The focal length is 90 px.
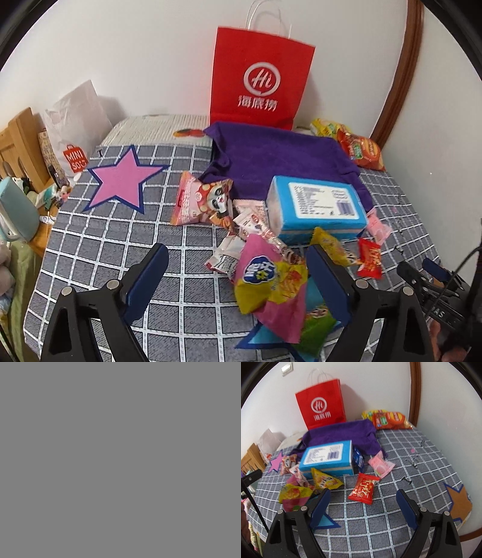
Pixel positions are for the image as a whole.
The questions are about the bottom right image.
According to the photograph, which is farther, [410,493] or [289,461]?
[289,461]

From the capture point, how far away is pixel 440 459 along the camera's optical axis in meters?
0.260

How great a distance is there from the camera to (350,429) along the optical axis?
0.419 metres

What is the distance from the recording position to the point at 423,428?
510 mm

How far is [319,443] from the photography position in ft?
1.224

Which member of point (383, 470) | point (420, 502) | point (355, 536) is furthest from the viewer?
point (383, 470)

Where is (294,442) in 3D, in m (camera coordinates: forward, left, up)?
(0.434, 0.416, 0.133)

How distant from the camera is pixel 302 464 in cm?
22.0

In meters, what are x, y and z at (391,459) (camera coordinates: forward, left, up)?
(0.278, -0.089, 0.017)

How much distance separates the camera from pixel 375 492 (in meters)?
0.214

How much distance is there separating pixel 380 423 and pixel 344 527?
1.334 feet

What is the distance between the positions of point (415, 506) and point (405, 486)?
154mm

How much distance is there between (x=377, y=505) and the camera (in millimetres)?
188

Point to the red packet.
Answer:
(363, 489)

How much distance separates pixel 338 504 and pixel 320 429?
0.392 metres

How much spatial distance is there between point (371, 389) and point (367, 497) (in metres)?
0.575

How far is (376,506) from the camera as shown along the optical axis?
0.616 ft

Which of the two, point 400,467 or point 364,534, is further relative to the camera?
point 400,467
